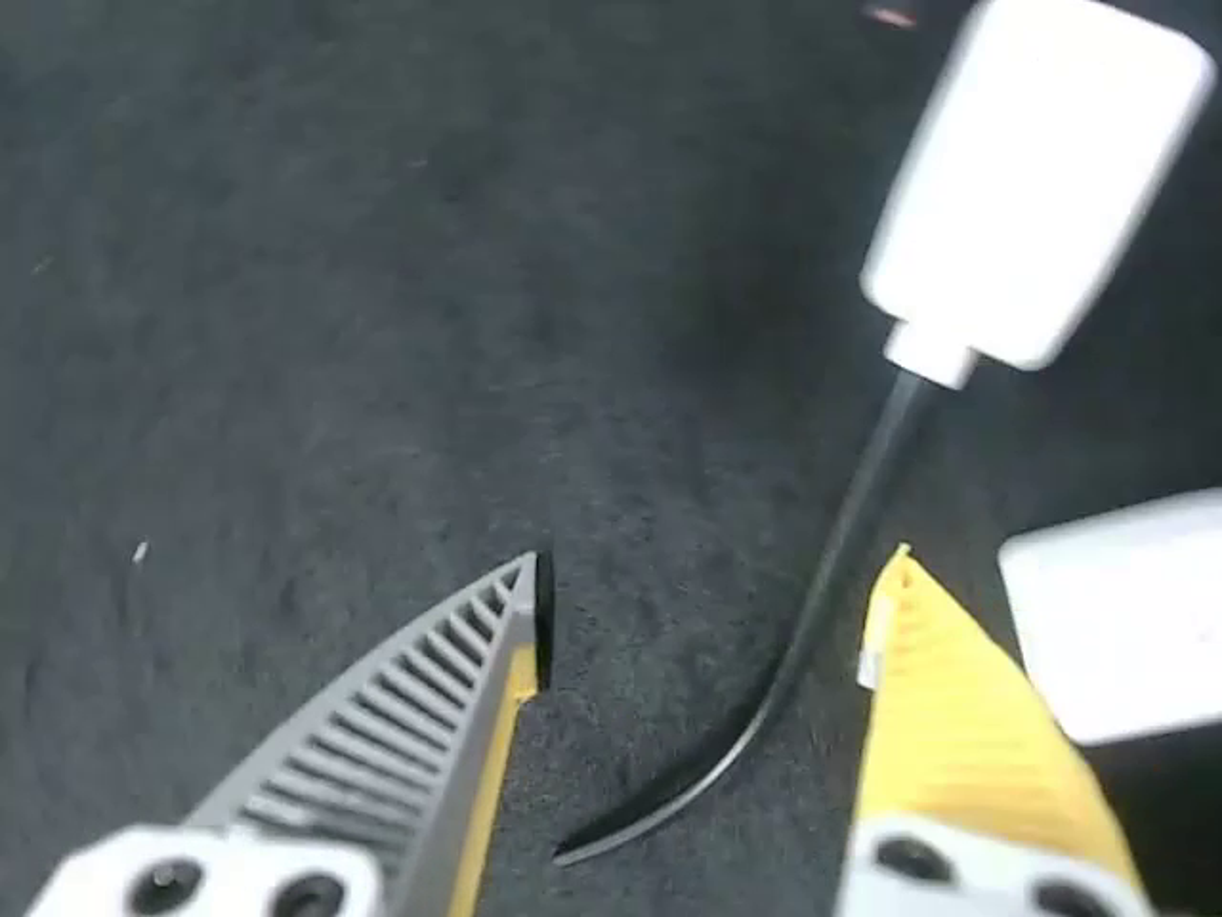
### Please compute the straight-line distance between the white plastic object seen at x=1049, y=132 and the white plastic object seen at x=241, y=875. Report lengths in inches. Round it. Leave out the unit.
5

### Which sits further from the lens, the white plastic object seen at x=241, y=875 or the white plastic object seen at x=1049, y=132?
white plastic object seen at x=1049, y=132

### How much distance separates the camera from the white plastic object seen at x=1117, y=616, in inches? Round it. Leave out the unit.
6

